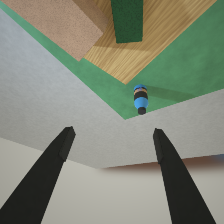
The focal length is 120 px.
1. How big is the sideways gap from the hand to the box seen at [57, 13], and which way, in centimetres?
12 centimetres to the left.
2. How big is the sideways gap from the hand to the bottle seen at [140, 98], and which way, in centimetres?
7 centimetres to the right.
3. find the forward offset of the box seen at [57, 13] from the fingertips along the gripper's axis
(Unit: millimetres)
216 millimetres.
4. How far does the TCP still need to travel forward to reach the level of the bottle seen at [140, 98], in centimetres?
27 centimetres.
